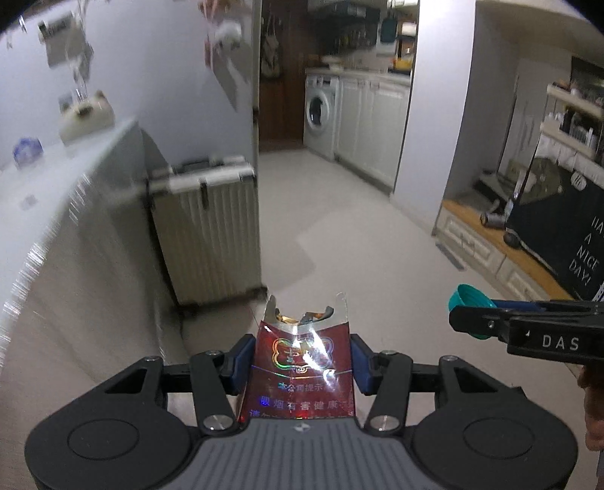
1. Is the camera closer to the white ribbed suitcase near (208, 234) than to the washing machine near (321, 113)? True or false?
True
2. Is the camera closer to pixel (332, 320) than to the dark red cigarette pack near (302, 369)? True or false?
False
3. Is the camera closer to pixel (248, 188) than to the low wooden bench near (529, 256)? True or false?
True
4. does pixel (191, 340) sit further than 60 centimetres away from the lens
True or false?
True
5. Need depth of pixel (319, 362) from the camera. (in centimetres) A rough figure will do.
13 centimetres
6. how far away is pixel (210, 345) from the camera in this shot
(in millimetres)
964 millimetres
